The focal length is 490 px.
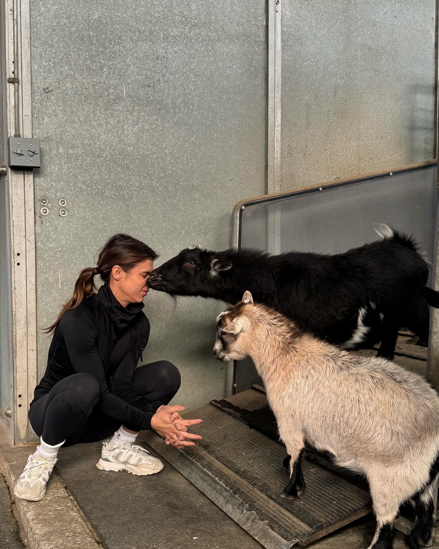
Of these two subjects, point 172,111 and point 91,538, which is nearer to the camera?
point 91,538

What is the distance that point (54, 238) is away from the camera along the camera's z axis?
337cm

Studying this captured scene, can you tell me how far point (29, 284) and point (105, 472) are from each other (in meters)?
1.33

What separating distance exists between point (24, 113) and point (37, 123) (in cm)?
10

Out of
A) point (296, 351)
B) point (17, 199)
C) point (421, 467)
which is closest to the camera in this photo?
point (421, 467)

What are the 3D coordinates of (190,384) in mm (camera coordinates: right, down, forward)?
(-229, 879, 3916)

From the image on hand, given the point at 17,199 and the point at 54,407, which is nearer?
the point at 54,407

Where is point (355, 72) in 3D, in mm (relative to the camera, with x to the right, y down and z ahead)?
(1223, -1820, 4406)

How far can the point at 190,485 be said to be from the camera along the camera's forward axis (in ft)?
9.00

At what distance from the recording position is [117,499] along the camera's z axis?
8.47 ft

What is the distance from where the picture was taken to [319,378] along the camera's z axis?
2273 mm

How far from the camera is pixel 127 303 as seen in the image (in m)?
2.85

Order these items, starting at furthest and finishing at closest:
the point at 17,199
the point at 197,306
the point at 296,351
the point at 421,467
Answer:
1. the point at 197,306
2. the point at 17,199
3. the point at 296,351
4. the point at 421,467

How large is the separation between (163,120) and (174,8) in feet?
2.70

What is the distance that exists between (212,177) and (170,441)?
2.24 meters

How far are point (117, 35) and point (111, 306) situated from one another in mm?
1998

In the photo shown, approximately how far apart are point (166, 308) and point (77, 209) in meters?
0.99

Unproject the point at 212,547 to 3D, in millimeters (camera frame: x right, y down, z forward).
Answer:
(-31, 1212, 2172)

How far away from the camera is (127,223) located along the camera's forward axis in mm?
3613

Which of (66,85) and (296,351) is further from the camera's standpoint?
(66,85)

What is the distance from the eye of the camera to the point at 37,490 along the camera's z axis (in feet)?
8.36

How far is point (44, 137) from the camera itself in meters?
3.28

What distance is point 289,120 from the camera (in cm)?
412
